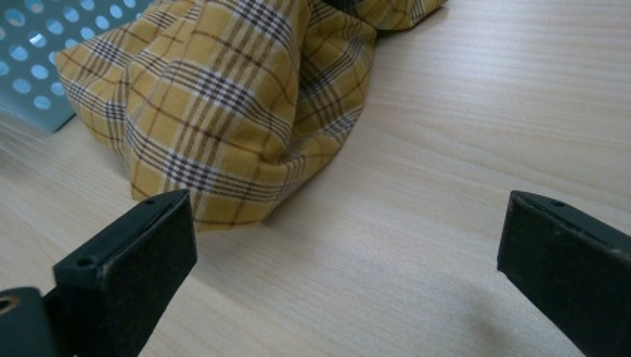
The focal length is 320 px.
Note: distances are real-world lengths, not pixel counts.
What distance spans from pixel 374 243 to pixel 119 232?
0.339 feet

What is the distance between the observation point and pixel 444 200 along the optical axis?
0.480ft

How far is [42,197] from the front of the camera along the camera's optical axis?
0.214m

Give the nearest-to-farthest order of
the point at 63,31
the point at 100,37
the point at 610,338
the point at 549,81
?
the point at 610,338
the point at 549,81
the point at 100,37
the point at 63,31

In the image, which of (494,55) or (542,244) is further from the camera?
(494,55)

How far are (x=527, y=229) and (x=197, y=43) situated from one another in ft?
0.388

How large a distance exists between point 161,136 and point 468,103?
15.1 centimetres

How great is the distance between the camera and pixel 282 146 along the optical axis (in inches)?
5.29

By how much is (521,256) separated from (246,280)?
110 mm

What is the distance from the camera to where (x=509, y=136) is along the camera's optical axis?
157 millimetres

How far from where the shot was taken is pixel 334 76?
6.84 inches

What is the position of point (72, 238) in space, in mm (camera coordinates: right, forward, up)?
(-142, 187, -35)

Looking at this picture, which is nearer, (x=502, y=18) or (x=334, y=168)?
(x=334, y=168)

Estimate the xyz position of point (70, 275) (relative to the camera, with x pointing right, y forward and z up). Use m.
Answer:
(-0.041, 0.054, -0.016)

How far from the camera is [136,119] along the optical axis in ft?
0.441

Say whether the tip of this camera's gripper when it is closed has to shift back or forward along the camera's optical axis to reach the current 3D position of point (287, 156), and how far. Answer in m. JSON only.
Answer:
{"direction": "forward", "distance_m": 0.032}

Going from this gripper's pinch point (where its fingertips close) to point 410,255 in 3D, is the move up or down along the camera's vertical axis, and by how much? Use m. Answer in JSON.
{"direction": "down", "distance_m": 0.026}

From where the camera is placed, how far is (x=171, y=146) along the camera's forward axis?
116 mm

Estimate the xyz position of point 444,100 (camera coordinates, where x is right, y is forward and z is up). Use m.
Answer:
(0.071, 0.178, 0.043)

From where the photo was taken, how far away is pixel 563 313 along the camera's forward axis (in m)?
0.070

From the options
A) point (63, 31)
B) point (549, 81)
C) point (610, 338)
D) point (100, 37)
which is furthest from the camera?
point (63, 31)

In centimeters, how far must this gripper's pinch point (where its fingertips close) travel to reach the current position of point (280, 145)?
3.6

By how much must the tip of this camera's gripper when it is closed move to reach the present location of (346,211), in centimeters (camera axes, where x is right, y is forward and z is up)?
(0.6, 4.2, -1.0)

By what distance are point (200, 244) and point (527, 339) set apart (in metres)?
0.144

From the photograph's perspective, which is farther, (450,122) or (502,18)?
(502,18)

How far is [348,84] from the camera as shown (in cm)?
17.7

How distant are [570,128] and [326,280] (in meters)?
0.134
